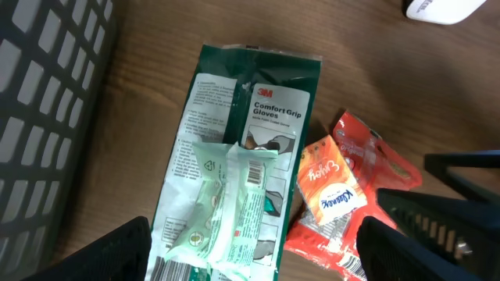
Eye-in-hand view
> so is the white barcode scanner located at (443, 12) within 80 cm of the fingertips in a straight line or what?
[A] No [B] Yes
[B]
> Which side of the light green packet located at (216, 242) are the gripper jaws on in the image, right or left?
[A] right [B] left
[A]
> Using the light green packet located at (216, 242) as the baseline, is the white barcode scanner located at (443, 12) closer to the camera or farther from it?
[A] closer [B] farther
[B]
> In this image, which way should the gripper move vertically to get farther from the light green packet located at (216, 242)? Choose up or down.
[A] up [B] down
[A]
